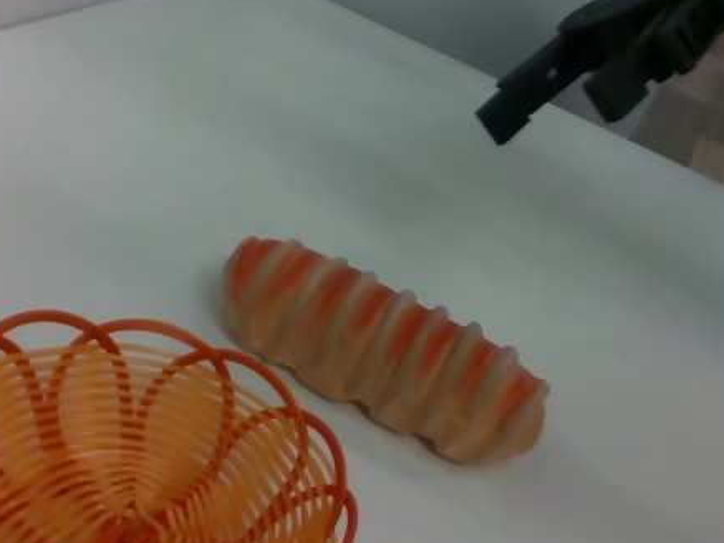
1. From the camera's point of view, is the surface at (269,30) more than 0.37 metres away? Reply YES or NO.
YES
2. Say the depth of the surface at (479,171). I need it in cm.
Its depth is about 63.9 centimetres.
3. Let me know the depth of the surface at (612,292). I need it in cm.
About 56.4 centimetres from the camera.
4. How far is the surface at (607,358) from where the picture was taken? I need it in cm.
50.3 centimetres.
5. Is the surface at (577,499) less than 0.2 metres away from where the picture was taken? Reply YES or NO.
NO
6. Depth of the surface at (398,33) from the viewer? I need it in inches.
Roughly 32.0 inches from the viewpoint.
